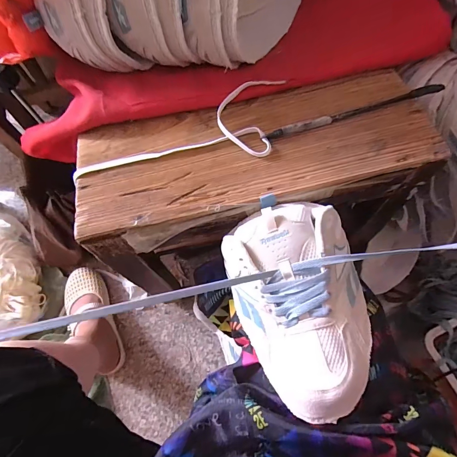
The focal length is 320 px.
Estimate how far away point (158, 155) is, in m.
0.368
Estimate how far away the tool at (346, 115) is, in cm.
38.3
